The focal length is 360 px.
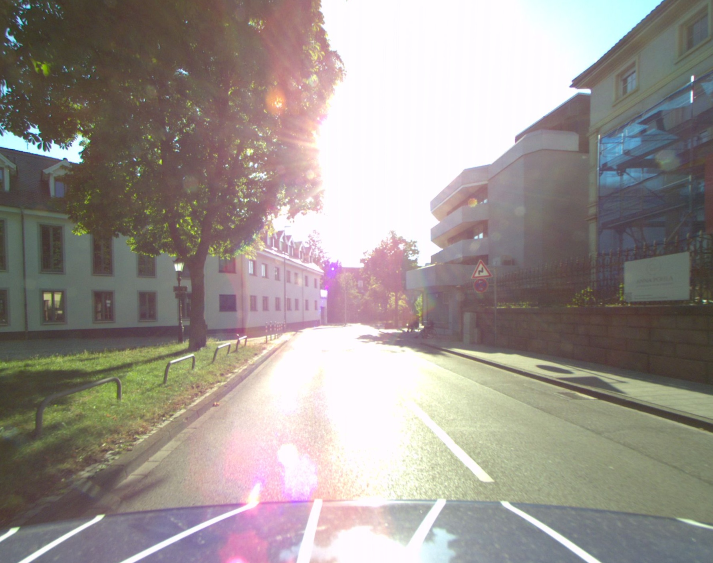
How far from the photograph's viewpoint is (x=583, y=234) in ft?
84.1

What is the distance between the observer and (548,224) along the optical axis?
25.0m

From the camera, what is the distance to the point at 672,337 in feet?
26.9

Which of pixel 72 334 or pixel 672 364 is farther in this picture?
pixel 72 334

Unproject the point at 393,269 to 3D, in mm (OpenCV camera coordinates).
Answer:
(3170, -1012, 35202)

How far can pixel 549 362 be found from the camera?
10.9 metres

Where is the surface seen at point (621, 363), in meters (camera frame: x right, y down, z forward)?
(6.29, 2.02, 9.35)

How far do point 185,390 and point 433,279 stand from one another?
19.4m

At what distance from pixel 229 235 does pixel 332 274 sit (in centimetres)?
5830

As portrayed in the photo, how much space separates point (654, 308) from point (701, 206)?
3.84 metres

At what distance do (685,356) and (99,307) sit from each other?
2588cm

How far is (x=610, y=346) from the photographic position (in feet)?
32.0

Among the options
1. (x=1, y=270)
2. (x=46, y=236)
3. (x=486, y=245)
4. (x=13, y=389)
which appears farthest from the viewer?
(x=486, y=245)

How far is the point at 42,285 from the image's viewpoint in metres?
18.4

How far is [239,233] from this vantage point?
561 inches

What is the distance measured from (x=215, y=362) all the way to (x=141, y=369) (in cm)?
212

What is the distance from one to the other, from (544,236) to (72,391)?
25791 mm

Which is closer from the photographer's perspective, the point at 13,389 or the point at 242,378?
the point at 13,389

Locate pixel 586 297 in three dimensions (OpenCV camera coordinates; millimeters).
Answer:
(6288, 521, 10869)

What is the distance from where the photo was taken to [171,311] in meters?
23.2

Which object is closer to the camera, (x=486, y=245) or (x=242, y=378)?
(x=242, y=378)

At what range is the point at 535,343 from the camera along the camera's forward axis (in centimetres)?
1289

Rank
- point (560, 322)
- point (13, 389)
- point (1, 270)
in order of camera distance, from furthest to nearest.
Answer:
1. point (1, 270)
2. point (560, 322)
3. point (13, 389)
